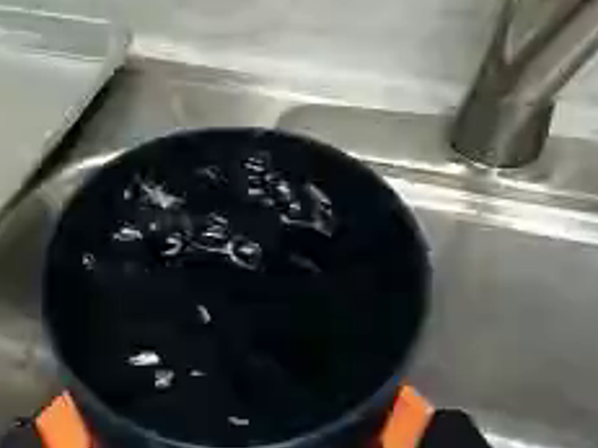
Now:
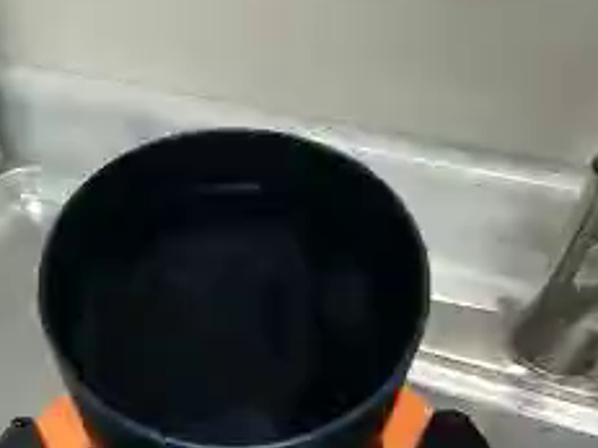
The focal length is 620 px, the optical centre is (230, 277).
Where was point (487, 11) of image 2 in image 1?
out of view
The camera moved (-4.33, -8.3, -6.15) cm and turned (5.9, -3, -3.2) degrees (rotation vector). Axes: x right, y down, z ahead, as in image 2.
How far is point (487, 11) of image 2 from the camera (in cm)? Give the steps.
Same point in image 1: out of view, so can't triangulate
Depth ≈ 40.9 cm
